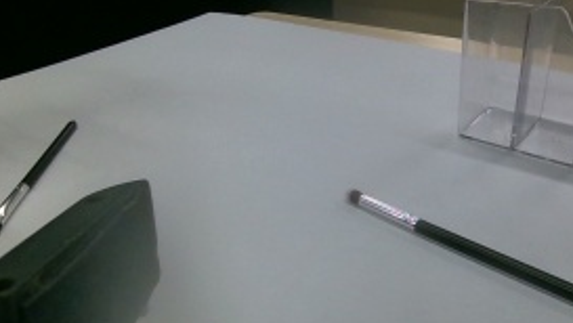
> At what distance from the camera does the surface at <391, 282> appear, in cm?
around 22.2 cm
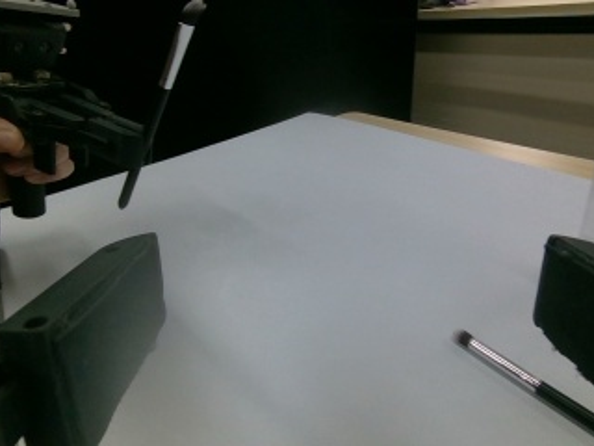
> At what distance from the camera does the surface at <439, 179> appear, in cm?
around 43.5 cm
